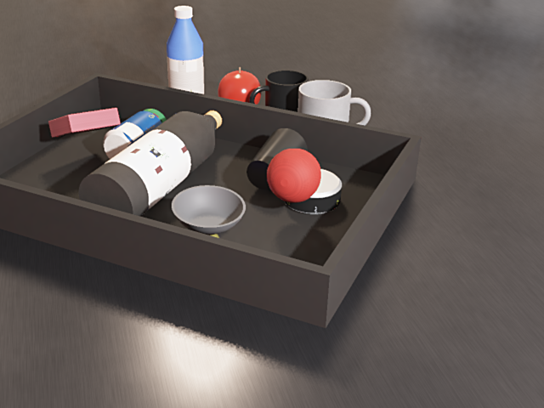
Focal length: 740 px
Euclidean the bottle near (184, 53)–the bowl near (208, 209):
40 centimeters.
distance camera to the bottle near (184, 53):
127 centimeters.
camera-to-box near (84, 122) distance:
114 centimeters.
depth at pixel (161, 173):
104 centimeters.
estimated 3D distance, the box near (84, 122) to pixel (297, 206):
36 centimeters.
